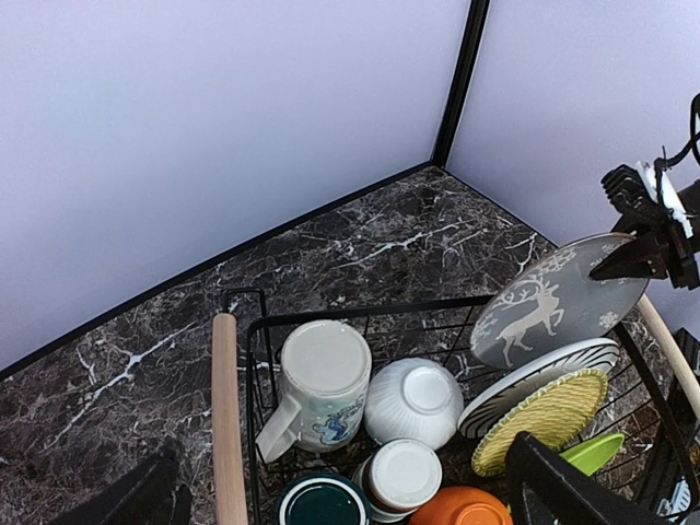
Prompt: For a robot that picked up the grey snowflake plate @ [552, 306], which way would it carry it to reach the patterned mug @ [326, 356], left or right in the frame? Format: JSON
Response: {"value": "left"}

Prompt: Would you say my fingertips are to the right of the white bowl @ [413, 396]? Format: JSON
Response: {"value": false}

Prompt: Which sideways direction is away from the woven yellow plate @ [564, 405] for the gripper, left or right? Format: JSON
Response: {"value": "left"}

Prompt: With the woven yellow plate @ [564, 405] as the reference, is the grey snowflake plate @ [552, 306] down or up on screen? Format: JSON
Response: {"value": "up"}

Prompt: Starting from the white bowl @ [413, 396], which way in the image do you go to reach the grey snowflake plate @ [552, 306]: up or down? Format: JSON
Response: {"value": "up"}

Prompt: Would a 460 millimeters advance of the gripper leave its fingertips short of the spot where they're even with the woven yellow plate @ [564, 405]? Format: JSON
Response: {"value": false}

